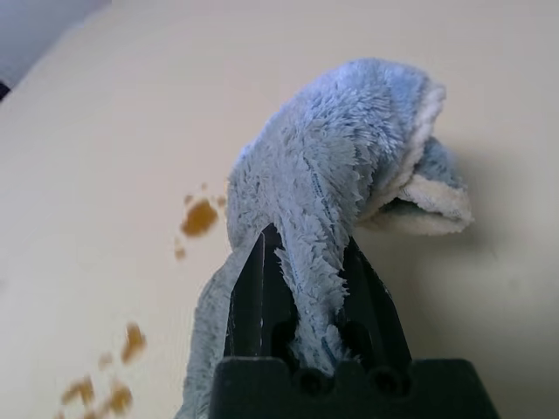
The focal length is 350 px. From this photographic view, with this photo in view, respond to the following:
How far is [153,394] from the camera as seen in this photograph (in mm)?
183

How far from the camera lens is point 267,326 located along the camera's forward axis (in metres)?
0.076

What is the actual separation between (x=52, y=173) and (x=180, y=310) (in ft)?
1.180

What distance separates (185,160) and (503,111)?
0.237 metres

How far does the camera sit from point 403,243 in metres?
0.163

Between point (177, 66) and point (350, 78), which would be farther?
point (177, 66)

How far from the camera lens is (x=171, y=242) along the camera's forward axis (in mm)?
251

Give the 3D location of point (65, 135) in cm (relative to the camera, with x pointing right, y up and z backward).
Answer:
(-31.9, 11.2, -51.9)

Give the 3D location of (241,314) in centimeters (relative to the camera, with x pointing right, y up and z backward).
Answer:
(-0.8, -2.5, -8.2)

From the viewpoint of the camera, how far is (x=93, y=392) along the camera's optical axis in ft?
0.671

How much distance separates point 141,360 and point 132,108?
34.7cm

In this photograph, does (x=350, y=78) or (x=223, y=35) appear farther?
(x=223, y=35)

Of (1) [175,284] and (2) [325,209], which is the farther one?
(1) [175,284]

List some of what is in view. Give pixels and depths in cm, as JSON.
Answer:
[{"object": "rag", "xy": [349, 165], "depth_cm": 10.2}]

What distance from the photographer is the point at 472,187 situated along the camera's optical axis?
16.3 centimetres

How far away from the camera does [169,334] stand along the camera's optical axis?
7.94 inches

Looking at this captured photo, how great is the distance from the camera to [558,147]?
153mm

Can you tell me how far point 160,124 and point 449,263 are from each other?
32.6cm
